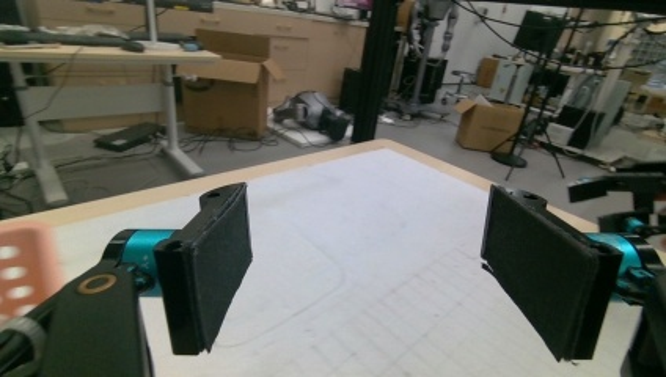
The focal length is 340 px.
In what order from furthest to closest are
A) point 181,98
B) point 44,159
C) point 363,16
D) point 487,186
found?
point 363,16 → point 181,98 → point 44,159 → point 487,186

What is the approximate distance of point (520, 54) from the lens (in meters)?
3.596

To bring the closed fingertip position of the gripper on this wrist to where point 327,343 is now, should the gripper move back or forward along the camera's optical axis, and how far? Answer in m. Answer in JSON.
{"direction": "forward", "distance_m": 0.147}

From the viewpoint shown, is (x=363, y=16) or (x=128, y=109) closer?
(x=128, y=109)

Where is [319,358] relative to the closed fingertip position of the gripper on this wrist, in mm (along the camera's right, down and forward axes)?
(-20, 117, 134)

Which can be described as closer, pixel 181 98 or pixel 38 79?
pixel 38 79

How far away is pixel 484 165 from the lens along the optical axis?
2.536 meters

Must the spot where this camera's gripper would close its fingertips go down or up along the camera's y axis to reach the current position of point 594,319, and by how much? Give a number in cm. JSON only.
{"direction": "down", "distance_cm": 1.8}

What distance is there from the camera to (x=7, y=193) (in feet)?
4.579

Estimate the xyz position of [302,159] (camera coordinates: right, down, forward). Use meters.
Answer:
(-0.057, -0.053, 0.629)

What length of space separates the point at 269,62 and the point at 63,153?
129.8 cm

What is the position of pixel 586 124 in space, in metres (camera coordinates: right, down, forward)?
(2.181, -0.548, 2.910)

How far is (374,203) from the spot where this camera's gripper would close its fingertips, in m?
0.358

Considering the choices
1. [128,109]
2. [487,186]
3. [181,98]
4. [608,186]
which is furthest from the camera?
[181,98]

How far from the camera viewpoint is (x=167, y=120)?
182.7cm

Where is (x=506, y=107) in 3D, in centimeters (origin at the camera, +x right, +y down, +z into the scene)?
(139.0, -64.9, 272.3)

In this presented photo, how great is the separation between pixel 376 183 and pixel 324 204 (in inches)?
4.52

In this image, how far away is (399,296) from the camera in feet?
1.034

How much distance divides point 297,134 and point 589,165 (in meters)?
2.431

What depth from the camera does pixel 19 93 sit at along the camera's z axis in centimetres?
137.8

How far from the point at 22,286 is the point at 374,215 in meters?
0.337

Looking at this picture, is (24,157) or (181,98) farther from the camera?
(181,98)

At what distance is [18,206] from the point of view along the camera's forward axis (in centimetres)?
132.7

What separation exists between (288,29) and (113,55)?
70.04 inches

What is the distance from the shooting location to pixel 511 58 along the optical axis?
11.769 feet

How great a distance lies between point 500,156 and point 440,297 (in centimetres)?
267.5

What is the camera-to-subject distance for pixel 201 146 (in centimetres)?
215.6
